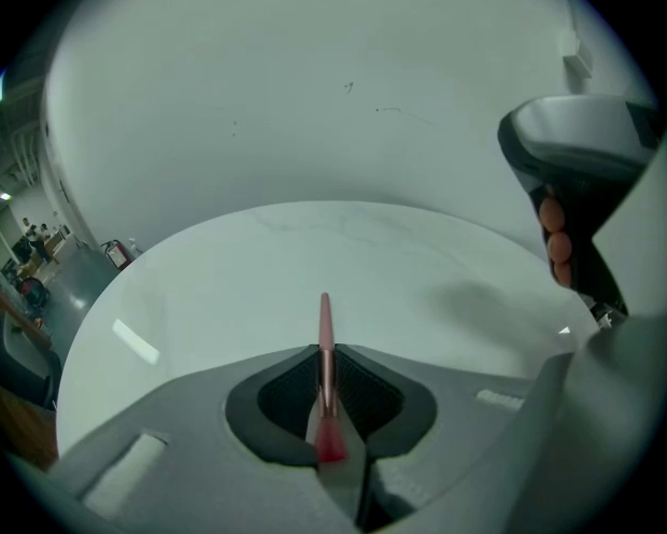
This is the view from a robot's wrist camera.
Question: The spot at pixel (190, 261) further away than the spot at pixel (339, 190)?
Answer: No.

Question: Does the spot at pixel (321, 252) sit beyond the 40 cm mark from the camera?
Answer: No.

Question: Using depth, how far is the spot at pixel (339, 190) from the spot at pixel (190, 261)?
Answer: 32.1 cm.

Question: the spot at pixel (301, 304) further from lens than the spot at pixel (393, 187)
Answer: No.

